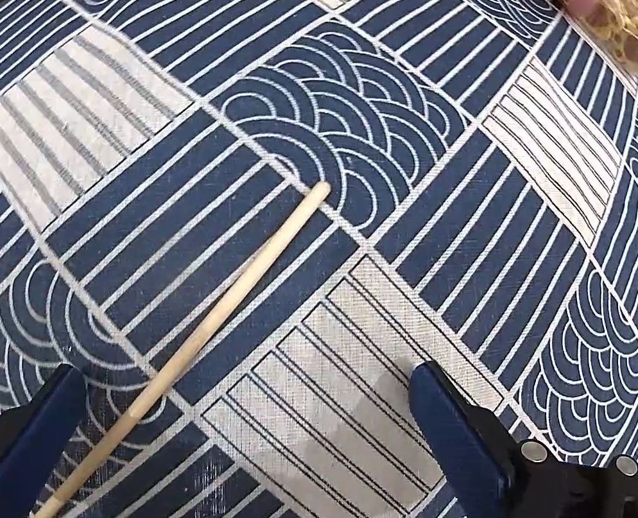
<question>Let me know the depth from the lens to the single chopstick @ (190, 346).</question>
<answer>109mm</answer>
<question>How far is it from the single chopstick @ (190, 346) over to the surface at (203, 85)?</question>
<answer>91mm</answer>
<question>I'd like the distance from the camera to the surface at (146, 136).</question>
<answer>121mm</answer>
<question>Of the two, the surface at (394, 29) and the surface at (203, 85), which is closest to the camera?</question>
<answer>the surface at (203, 85)</answer>
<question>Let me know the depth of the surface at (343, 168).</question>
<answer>129mm</answer>
